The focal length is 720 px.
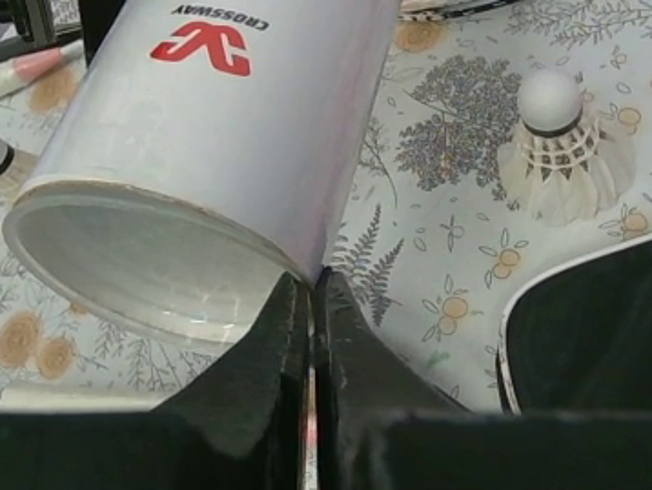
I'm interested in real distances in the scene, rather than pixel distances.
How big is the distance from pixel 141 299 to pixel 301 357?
81mm

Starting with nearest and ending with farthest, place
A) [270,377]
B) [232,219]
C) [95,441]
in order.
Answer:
[95,441] < [270,377] < [232,219]

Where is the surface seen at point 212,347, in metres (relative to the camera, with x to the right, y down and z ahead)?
(-0.027, 0.024, 0.171)

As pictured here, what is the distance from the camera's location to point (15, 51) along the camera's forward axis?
593 mm

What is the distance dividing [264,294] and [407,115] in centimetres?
27.8

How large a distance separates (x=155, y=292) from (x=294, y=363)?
0.269 feet

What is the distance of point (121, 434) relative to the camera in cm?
3.4

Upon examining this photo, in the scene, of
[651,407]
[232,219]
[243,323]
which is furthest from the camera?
[651,407]

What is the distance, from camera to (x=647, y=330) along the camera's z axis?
0.302m

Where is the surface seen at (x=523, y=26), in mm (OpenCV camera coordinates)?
(116, -128, 412)

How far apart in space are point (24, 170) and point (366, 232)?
23.9 centimetres

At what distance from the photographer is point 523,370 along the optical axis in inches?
12.30

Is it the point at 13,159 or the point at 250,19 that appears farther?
the point at 13,159

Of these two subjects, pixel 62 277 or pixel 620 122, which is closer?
pixel 62 277

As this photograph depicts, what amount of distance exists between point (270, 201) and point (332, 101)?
0.030 m

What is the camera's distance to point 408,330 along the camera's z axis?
14.34 inches

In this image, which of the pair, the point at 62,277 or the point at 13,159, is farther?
the point at 13,159

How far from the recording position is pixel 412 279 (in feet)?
1.231

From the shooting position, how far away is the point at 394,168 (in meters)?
0.408

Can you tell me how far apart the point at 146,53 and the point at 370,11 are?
53 mm

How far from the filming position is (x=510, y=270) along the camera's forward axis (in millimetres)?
355

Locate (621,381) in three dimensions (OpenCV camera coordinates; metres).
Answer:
(0.122, 0.056, 0.297)

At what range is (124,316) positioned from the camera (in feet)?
0.561
